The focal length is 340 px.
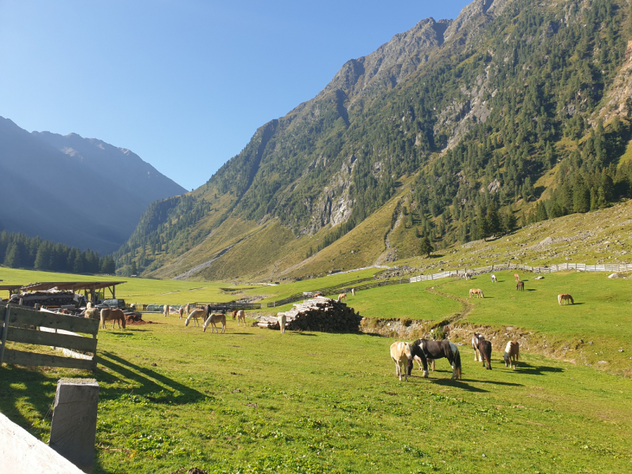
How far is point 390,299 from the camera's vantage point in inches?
1916

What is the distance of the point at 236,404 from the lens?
11156 mm

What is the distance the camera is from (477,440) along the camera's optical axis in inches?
421

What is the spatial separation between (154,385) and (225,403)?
99.7 inches

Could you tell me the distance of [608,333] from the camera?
2589cm

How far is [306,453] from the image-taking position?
27.6ft

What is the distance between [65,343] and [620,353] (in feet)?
105

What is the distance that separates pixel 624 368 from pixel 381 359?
51.7ft

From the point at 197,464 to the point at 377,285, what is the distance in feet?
202

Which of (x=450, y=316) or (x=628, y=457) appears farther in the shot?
(x=450, y=316)

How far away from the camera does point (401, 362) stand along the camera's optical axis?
714 inches

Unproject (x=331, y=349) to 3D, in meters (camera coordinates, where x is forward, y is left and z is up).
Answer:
(26.20, -1.20, -8.77)

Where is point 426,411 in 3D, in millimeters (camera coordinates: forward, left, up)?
(12906, -4228, -6714)

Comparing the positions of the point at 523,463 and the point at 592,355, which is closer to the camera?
the point at 523,463

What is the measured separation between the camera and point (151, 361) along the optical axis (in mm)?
14695

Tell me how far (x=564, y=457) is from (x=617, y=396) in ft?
36.9

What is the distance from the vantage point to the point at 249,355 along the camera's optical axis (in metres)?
20.6

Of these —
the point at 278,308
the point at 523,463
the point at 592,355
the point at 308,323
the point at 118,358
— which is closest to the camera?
the point at 523,463

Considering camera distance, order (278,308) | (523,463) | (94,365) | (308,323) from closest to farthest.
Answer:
(523,463) < (94,365) < (308,323) < (278,308)

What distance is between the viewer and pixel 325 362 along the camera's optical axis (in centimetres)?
2102

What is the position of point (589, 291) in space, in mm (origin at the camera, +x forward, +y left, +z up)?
(38875, -31635, -6254)

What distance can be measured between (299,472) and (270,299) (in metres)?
68.2

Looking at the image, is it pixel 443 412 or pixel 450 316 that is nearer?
pixel 443 412
